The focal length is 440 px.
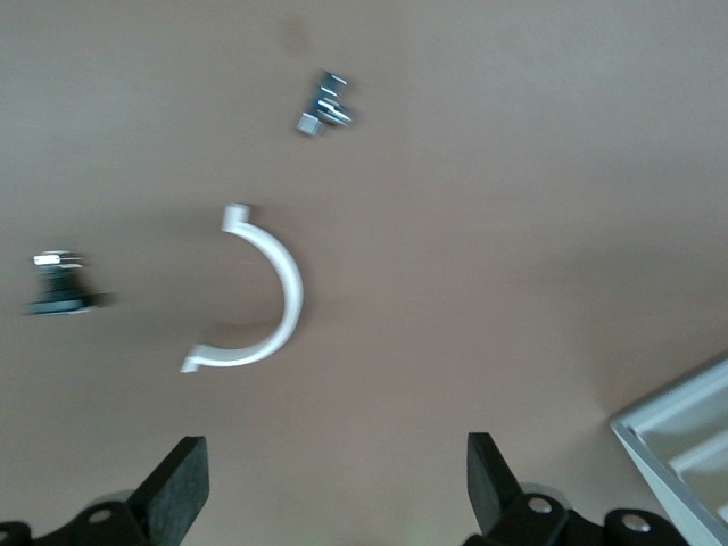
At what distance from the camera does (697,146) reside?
0.444m

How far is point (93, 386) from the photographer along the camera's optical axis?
19.82 inches

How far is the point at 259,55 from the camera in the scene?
40.4cm

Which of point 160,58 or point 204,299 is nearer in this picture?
point 160,58

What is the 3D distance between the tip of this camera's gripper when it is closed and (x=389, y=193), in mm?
322

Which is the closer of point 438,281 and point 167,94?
point 167,94

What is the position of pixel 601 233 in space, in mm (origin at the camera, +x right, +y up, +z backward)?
(251, 47, -470)

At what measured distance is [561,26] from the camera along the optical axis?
40.6 cm

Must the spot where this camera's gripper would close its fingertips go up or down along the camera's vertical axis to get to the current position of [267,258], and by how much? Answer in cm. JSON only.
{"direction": "up", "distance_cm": 8.2}

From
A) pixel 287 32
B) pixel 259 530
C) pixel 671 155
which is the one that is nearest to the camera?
pixel 287 32

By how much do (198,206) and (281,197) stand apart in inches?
3.33

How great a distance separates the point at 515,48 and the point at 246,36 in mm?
250

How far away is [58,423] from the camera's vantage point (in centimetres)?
51.7

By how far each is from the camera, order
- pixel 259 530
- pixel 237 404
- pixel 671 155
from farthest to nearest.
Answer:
pixel 259 530 → pixel 237 404 → pixel 671 155

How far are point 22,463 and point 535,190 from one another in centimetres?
67.5

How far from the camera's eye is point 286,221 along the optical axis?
0.453 m

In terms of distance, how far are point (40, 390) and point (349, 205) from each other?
416 mm

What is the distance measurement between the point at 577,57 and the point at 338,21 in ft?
0.745

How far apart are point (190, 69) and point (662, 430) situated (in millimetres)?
646

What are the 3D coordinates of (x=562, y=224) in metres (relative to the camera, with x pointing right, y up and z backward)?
(0.207, 0.056, -0.465)

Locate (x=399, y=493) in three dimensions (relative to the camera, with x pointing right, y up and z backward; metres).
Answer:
(0.042, -0.279, -0.569)

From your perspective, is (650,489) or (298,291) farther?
(650,489)

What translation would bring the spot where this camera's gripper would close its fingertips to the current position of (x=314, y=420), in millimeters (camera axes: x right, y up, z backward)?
(-53, -109, -365)

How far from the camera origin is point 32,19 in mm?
388

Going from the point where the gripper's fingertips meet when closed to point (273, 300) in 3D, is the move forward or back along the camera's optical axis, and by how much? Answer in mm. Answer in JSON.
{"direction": "forward", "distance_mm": 315}

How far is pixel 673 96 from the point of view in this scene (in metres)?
0.429

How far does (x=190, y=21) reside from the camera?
393 millimetres
